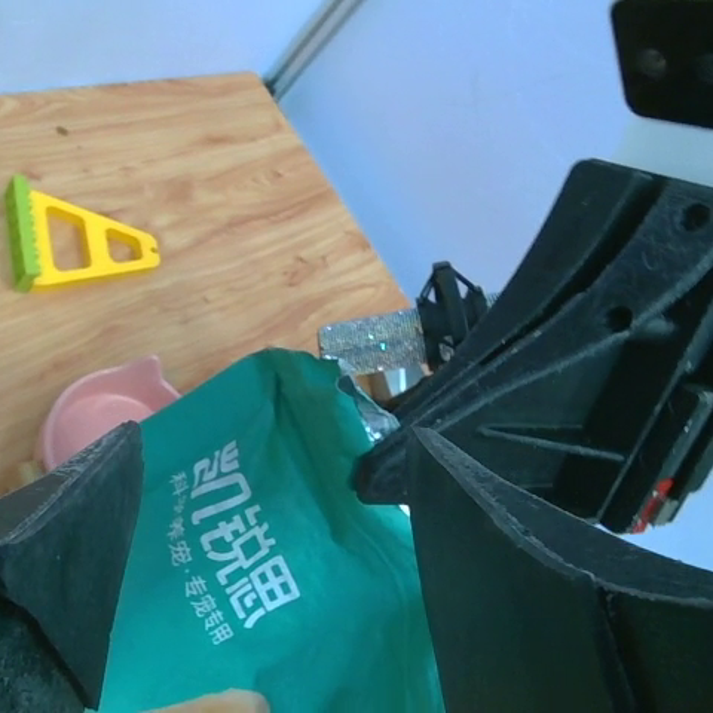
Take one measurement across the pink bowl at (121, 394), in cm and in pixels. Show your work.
True size ~ 10.3 cm
Opposite edges: (39, 438), (161, 373)
Apparent size = sqrt((161 - 39)**2 + (438 - 373)**2) = 138 px
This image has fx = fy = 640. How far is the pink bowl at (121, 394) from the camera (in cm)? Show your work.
Distance from the camera = focal length * true size / apparent size = 640 * 10.3 / 138 = 47.8 cm
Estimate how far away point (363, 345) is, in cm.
43.0
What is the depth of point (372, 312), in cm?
79.7
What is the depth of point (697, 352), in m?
0.175
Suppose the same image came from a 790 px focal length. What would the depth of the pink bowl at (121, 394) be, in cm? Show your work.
Distance from the camera = focal length * true size / apparent size = 790 * 10.3 / 138 = 59.0 cm
